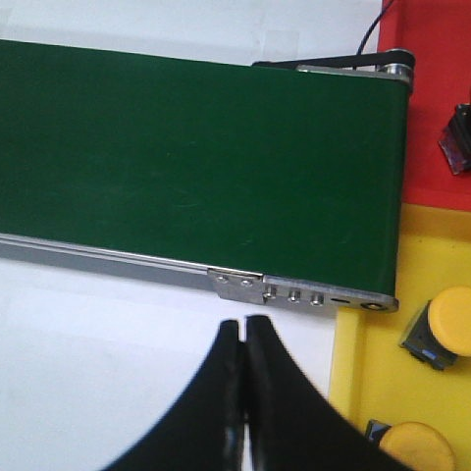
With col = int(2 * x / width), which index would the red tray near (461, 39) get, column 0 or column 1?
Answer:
column 1
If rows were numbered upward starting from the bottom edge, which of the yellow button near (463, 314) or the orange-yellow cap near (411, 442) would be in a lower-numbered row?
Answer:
the orange-yellow cap
